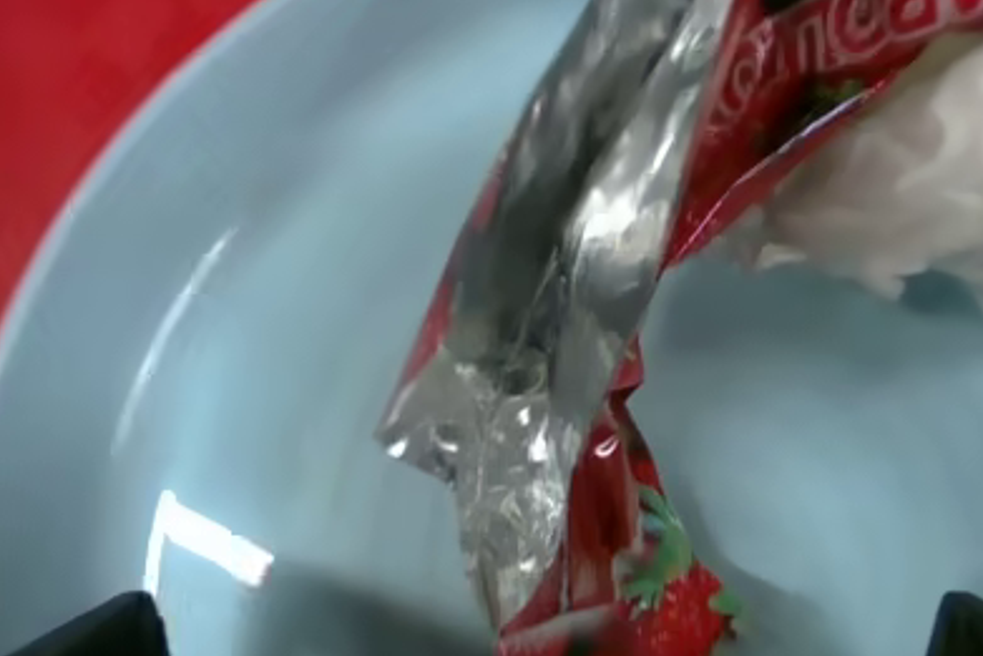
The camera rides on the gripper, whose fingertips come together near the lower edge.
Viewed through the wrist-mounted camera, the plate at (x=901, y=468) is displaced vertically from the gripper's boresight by 6 mm up.
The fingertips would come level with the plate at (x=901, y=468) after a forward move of 25 mm.
